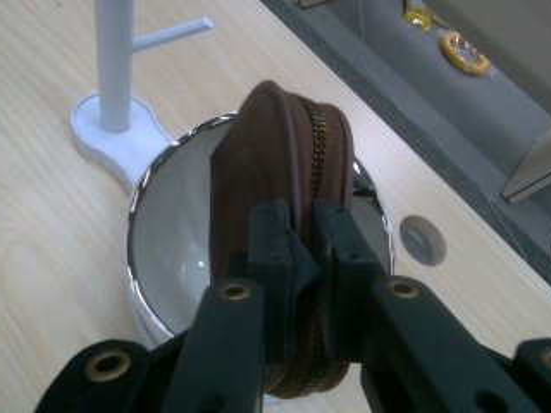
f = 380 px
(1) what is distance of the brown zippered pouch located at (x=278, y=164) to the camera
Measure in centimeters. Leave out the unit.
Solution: 12.4
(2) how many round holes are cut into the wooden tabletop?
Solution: there is one round hole in the tabletop.
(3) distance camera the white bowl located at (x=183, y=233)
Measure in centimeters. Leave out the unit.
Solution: 19.1
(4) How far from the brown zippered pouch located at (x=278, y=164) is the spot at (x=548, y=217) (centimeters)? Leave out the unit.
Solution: 182.8
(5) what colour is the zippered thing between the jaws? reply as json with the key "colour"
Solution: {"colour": "brown"}
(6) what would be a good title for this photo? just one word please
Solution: gripping
